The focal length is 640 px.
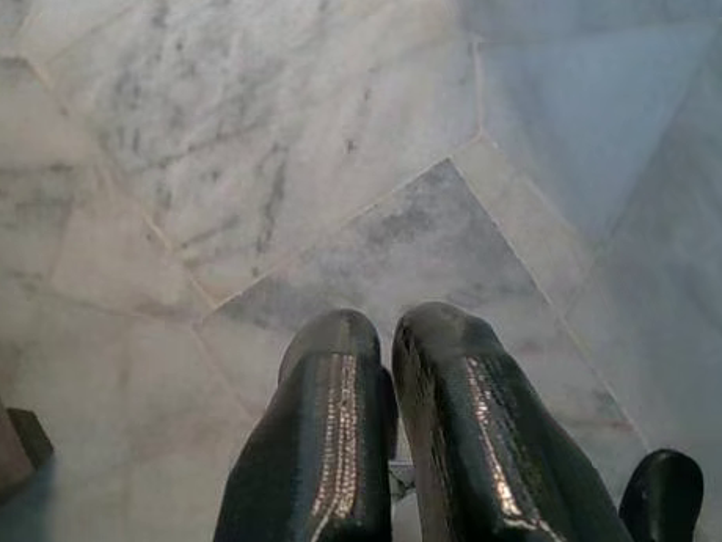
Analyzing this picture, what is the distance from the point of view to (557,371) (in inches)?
25.54

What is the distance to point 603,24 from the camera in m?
0.680

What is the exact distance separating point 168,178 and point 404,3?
308mm

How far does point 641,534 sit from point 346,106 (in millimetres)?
518

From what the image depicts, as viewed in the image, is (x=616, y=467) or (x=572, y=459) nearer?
(x=572, y=459)

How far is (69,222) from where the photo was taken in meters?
0.658

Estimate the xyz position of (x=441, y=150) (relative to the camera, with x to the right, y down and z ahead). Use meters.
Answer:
(0.083, -0.125, 0.666)

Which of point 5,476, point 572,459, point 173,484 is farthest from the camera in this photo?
point 173,484

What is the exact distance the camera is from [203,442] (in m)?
0.637

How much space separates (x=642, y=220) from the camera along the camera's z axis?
26.11 inches

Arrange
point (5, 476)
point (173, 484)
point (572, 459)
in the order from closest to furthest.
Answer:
point (572, 459), point (5, 476), point (173, 484)

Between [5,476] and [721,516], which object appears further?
[721,516]

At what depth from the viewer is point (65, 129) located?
2.188ft

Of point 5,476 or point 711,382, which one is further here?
point 711,382

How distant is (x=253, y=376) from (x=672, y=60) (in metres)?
0.546

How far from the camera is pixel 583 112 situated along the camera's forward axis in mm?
671

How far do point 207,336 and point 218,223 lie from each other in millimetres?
117

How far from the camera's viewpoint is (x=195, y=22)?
67.8 cm

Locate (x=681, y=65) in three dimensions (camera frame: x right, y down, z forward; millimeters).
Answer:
(336, -215, 678)

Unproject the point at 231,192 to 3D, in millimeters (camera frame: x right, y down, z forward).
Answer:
(-134, -81, 662)

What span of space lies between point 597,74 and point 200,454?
567 mm

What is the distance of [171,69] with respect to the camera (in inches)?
26.52

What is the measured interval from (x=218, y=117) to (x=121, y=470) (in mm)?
377
